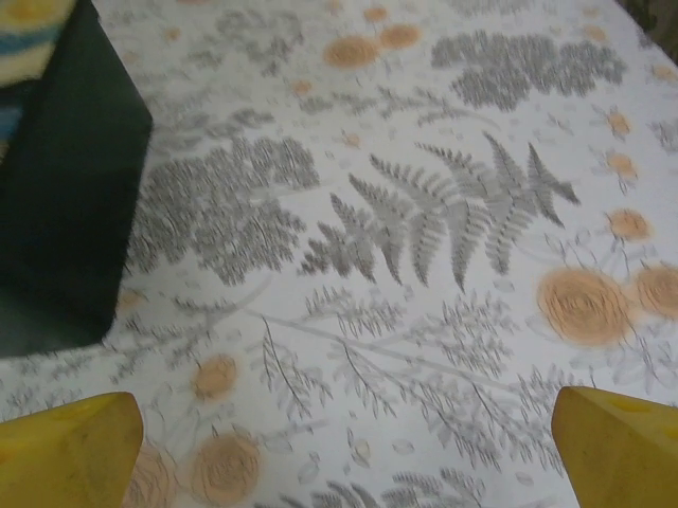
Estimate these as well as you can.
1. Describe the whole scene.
A pale surface printed with grey ferns, leafy sprigs and orange flowers fills most of the view. A dark, box-like object with a blue and yellow top stands on it at the left. Two yellow gripper fingers reach in from the bottom corners.
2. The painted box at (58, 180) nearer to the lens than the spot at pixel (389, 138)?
Yes.
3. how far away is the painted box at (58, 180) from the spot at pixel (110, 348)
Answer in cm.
8.2 centimeters.
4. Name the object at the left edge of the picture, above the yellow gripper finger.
A dark box-like object with a colorful top
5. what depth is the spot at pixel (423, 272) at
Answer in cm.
20.9 centimeters.
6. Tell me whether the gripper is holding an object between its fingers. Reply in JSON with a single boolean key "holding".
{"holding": false}
